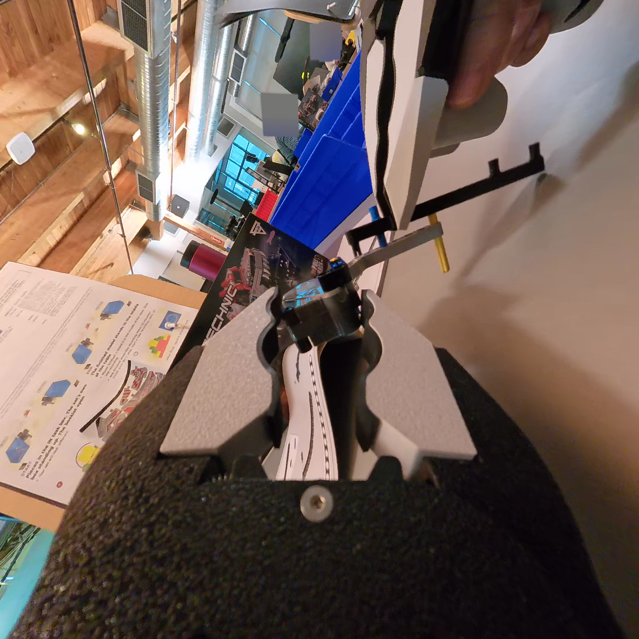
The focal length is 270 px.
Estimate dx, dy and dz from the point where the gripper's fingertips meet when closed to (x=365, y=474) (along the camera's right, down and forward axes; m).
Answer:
(0.030, 0.116, 0.023)

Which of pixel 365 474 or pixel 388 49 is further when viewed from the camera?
pixel 365 474

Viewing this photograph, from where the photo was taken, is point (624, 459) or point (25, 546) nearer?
point (624, 459)

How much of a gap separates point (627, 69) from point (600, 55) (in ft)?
0.099

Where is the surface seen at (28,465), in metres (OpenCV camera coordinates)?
(-0.366, 0.183, 0.337)

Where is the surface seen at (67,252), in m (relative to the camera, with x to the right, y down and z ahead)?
(-4.279, -1.144, 4.550)

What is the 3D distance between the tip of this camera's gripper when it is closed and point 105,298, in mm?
447

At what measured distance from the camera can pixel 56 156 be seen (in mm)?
3592

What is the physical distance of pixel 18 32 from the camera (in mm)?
2534

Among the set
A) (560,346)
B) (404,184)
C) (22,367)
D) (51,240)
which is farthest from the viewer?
(51,240)

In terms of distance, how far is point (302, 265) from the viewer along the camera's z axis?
0.402m

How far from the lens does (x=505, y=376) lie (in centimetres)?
12.6

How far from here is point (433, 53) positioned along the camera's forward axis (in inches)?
4.22

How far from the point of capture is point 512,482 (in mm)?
57

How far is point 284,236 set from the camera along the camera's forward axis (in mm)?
405

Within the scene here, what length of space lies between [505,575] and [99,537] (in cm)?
6.9

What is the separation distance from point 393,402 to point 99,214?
259.68 inches

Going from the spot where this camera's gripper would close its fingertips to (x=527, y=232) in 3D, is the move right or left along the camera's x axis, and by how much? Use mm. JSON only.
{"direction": "right", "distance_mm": 115}

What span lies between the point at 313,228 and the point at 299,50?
20.371ft

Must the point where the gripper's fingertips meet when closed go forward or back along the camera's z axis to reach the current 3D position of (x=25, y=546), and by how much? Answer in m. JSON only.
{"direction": "forward", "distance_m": 4.202}

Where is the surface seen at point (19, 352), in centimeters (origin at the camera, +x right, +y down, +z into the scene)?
(-44.5, 5.0, 39.8)

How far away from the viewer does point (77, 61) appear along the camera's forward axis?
3.041 meters

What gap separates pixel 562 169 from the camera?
146 millimetres

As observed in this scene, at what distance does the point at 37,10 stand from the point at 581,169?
15.608 feet

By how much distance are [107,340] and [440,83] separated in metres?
0.490

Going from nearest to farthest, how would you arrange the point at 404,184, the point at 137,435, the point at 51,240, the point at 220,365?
the point at 137,435, the point at 220,365, the point at 404,184, the point at 51,240

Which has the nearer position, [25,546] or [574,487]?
[574,487]
